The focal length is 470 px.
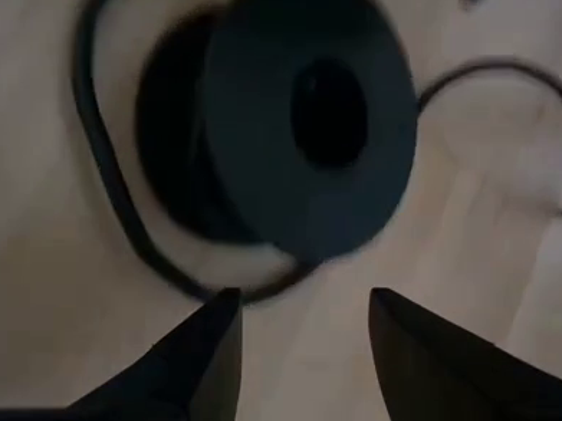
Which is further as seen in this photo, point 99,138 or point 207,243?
point 207,243

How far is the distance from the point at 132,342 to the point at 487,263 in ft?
0.55

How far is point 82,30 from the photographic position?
10.5cm

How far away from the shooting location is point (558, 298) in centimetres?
26.5

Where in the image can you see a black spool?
(296,114)

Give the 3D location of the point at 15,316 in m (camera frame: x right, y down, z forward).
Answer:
(-0.059, 0.024, 0.100)

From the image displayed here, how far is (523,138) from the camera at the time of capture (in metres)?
0.23

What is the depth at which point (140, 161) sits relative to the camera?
116 millimetres

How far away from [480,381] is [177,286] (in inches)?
3.22

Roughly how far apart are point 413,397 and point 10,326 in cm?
8.5

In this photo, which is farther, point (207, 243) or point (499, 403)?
point (207, 243)

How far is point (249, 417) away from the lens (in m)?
0.14

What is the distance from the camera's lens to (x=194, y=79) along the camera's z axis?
0.12 m

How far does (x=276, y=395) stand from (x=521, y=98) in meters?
0.18

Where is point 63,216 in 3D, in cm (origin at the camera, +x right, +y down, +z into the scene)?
(-5.0, 0.1, 10.5)

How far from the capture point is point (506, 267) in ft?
0.75

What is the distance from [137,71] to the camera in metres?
0.11
